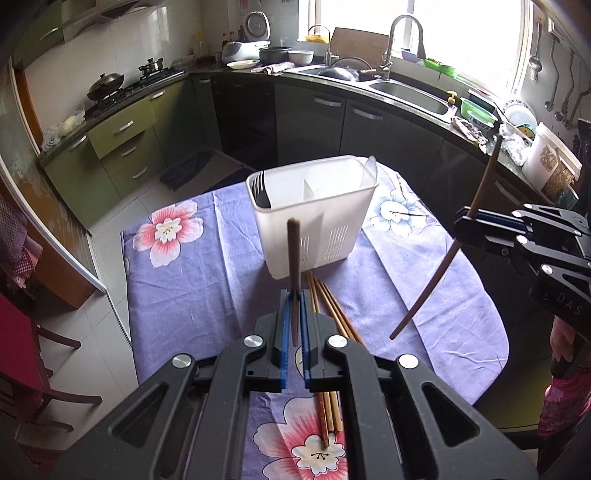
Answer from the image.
Prompt: Compared with pixel (465, 321), is pixel (258, 332) farther from the camera? Format: JSON
Response: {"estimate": false}

Prompt: What distance is there between pixel (317, 381) and pixel (450, 313), in centimeters? Roughly is fine. Format: JSON
Response: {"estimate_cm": 36}

Prompt: Need to know how much deeper pixel (144, 174) is than pixel (431, 350). Give it in centimeters. Roughly is fine. Format: JSON
Response: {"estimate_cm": 123}

Prompt: What's the length of the vector from pixel (431, 350) to pixel (144, 174), in centimeters? Roughly is fine. Format: JSON
Response: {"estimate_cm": 201}

Prompt: Which of pixel (450, 313) or pixel (166, 113) is the shorter distance from the camera? Format: JSON
Response: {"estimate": "pixel (450, 313)"}

Prompt: How long would a straight line from pixel (258, 332) to pixel (465, 321) be, in centimeters? Roughly is fine. Format: JSON
Response: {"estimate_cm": 39}

